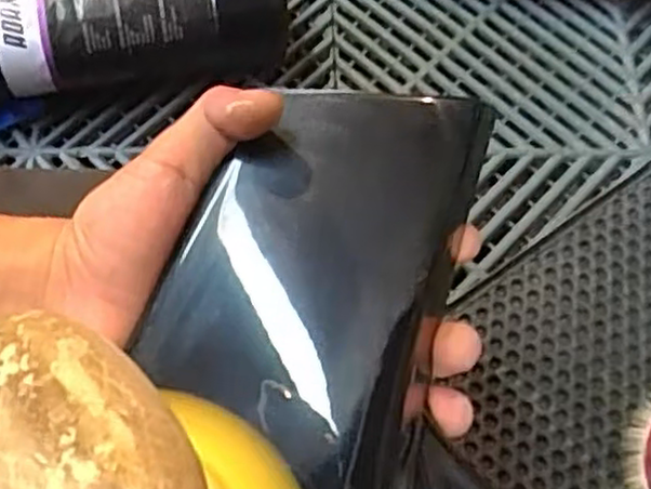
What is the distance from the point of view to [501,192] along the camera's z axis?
0.505 m

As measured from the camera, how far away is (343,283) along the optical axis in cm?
28.4

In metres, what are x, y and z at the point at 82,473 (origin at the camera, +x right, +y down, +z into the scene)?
(-0.041, 0.038, 0.130)

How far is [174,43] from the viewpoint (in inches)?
18.10

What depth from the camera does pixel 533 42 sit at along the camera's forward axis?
541 millimetres

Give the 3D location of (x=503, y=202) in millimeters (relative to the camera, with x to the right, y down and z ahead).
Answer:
(109, -28, 504)

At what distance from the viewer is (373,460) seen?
26.4 cm

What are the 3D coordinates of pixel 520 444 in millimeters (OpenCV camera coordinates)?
(102, 105, 446)

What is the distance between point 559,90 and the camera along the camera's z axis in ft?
1.743

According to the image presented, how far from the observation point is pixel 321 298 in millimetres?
284

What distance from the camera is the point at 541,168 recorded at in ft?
1.681

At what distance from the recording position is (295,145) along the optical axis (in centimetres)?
30.0

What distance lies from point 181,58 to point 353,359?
0.271 meters

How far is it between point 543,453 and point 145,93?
316mm

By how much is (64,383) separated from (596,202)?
42.2cm

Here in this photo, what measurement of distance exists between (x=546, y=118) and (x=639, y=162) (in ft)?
0.202
